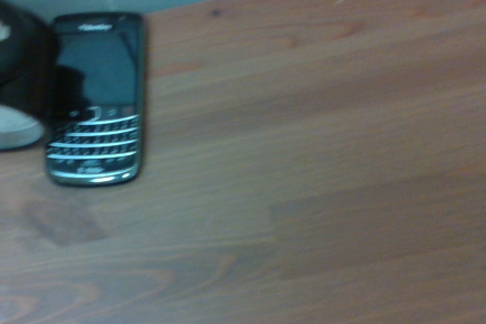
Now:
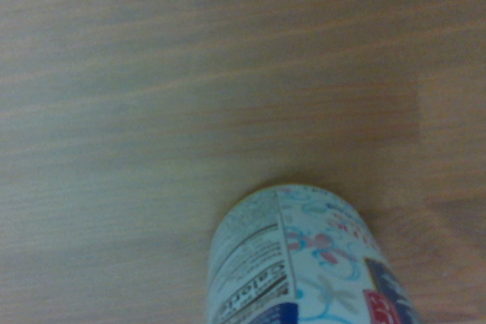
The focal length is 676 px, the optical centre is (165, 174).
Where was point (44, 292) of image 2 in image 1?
out of view
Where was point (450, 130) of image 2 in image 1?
out of view
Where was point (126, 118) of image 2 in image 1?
out of view
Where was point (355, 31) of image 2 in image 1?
out of view
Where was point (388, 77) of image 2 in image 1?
out of view
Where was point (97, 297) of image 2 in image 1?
out of view
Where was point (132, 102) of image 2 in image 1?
out of view
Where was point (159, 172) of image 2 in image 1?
out of view
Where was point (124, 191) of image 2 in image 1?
out of view
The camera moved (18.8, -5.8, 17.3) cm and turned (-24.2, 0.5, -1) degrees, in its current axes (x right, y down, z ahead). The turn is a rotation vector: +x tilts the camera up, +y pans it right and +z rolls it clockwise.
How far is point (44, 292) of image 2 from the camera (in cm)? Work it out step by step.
In image 1: out of view, so can't triangulate
Depth by eye ≈ 29.3 cm
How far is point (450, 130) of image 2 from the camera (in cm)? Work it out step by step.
In image 1: out of view, so can't triangulate
Depth by eye ≈ 25.9 cm
